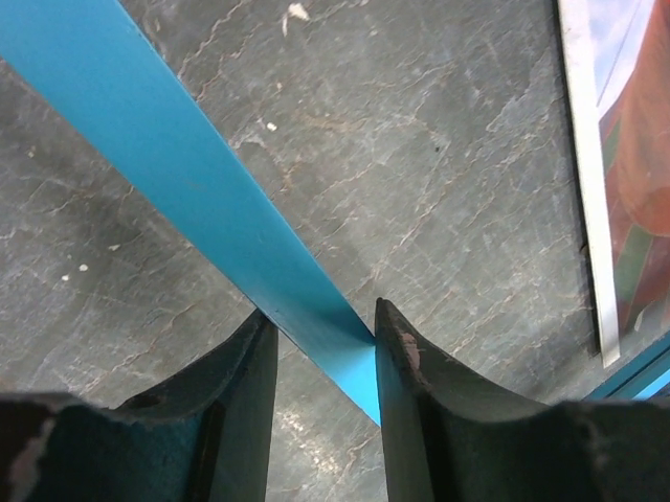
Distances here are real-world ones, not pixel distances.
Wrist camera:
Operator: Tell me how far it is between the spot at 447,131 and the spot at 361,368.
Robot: Roughly 118 mm in a straight line.
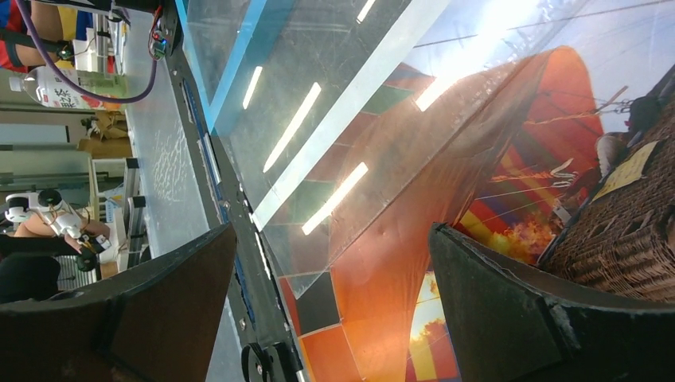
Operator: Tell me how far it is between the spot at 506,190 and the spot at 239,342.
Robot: Roughly 342 mm in a straight line.
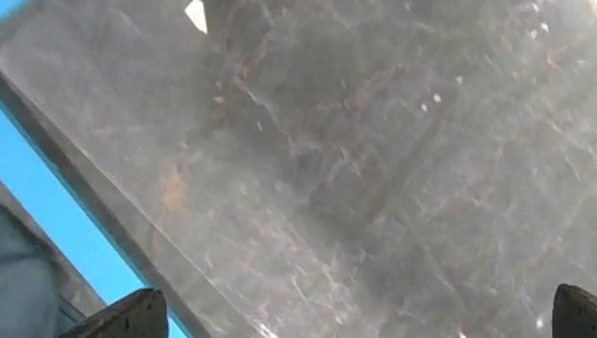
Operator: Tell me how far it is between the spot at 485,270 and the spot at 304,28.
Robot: Roughly 150 mm in a straight line.
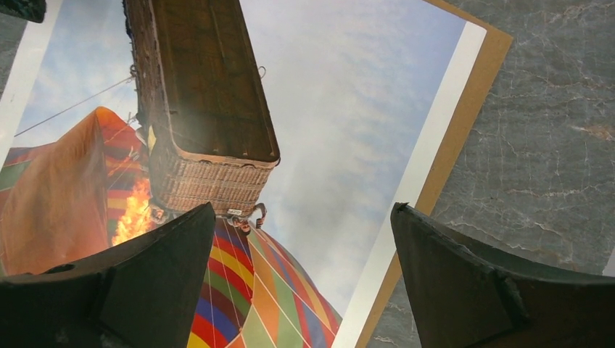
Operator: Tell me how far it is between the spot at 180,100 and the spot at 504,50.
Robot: Roughly 240 mm in a straight line.
